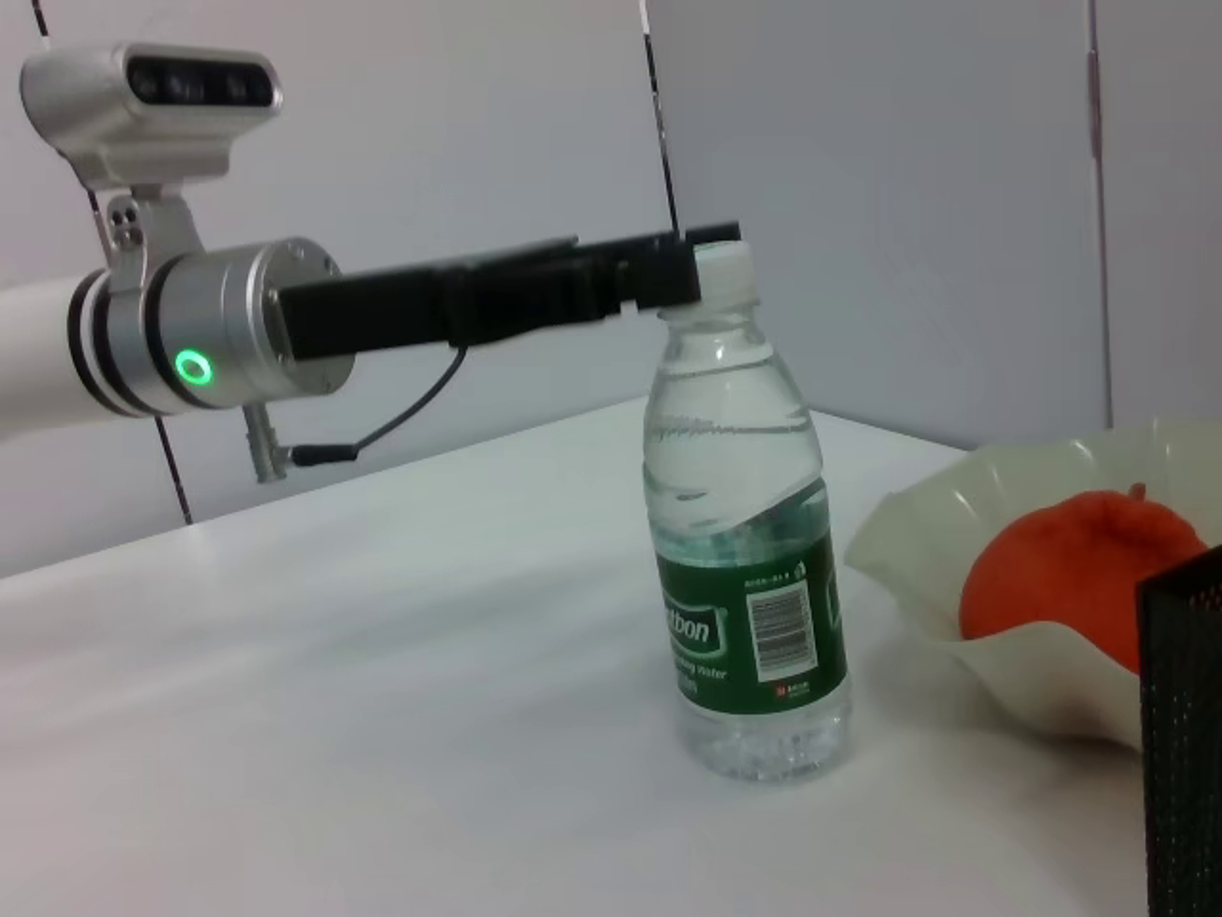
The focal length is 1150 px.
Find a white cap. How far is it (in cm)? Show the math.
Pixel: (722, 262)
Endpoints: (703, 244), (711, 311)
Size in pixels = sqrt((711 - 703)^2 + (311 - 244)^2) = 67 px
True size ≈ 2.0 cm
Depth = focal length * true size / size in pixels = 1150 * 2.0 / 67 = 34.3 cm
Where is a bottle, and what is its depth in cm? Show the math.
Pixel: (736, 495)
Endpoints: (703, 247), (774, 779)
Size in pixels = sqrt((774 - 703)^2 + (779 - 247)^2) = 537 px
True size ≈ 17.6 cm
Depth = focal length * true size / size in pixels = 1150 * 17.6 / 537 = 37.7 cm
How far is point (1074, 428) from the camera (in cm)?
60.1
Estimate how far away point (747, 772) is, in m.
0.389
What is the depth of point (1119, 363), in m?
0.563
